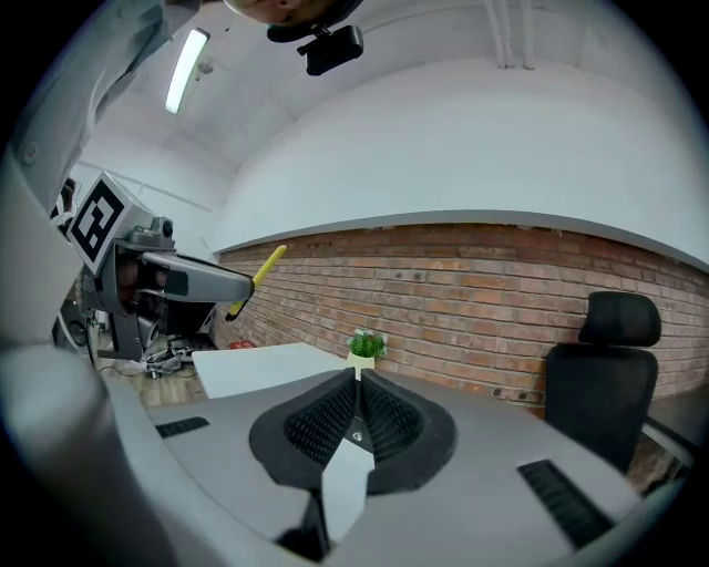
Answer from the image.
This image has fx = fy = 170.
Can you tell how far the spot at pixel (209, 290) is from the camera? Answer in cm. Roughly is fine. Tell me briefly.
Its depth is about 11 cm.

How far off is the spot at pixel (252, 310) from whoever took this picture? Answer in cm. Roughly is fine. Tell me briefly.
140 cm or so.

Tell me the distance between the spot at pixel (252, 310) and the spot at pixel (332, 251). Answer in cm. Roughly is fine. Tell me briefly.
approx 102 cm

